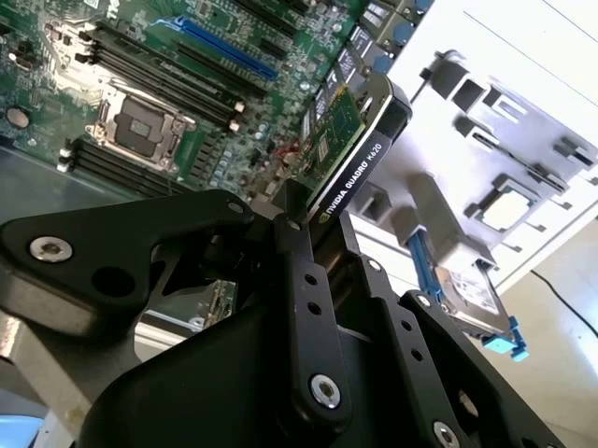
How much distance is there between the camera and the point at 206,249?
101 mm

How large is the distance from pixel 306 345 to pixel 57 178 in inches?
16.90

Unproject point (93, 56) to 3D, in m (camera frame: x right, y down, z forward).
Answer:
(-0.190, -0.155, 0.340)

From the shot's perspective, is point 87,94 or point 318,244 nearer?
point 318,244

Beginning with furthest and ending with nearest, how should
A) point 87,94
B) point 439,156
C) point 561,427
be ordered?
point 561,427
point 439,156
point 87,94

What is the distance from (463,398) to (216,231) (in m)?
0.076

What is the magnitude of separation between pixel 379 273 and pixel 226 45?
29.7cm

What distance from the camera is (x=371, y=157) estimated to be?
0.126 m

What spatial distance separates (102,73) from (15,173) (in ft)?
0.462

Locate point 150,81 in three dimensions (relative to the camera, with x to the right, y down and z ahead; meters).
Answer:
(-0.142, -0.137, 0.355)

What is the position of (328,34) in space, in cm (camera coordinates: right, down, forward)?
(2.7, -17.0, 33.0)

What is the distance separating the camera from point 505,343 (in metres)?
0.365

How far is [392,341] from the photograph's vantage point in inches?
3.30

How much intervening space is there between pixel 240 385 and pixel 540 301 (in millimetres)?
2109

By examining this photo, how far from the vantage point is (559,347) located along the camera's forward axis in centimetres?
196.7

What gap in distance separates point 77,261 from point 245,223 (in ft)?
0.150

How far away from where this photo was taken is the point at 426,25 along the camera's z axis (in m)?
0.194

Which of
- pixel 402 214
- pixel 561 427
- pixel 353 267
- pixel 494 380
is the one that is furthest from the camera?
pixel 561 427

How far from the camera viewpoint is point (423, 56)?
0.666ft

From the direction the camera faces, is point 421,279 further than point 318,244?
Yes

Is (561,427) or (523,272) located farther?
(561,427)

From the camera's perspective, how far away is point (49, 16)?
326 millimetres

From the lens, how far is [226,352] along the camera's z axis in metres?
0.070
